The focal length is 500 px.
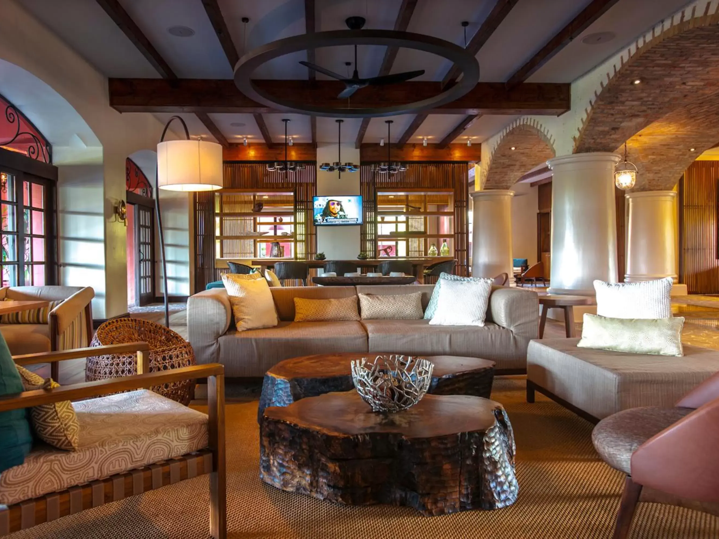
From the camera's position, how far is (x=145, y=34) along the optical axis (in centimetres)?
513

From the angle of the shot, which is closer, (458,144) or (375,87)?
(375,87)

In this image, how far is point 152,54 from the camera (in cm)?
548

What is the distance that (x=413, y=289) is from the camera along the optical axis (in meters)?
4.55

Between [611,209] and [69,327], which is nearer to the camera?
[69,327]

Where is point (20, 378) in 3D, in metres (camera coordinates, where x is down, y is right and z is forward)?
(0.31, -0.96, 1.39)

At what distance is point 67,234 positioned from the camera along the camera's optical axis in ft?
20.9

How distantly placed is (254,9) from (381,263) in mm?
4688

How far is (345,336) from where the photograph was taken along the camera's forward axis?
367 centimetres

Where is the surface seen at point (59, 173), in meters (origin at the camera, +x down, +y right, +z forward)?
(-1.22, -3.82, 6.27)

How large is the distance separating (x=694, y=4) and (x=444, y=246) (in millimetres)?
6670

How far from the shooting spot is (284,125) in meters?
9.07

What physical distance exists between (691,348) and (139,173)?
864cm

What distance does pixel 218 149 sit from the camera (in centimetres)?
386

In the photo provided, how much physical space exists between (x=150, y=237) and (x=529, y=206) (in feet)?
39.6

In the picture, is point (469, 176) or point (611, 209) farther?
point (469, 176)

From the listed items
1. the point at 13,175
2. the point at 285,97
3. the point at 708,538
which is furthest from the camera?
the point at 285,97

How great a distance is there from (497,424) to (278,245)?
27.1 feet

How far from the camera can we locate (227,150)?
34.7 feet

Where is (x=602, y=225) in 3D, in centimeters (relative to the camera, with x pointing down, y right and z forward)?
(-59, 327, 685)

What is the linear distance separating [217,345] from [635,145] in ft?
28.5

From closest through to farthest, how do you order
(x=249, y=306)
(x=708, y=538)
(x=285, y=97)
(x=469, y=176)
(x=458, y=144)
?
(x=708, y=538), (x=249, y=306), (x=285, y=97), (x=458, y=144), (x=469, y=176)

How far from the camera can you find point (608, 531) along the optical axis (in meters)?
1.82
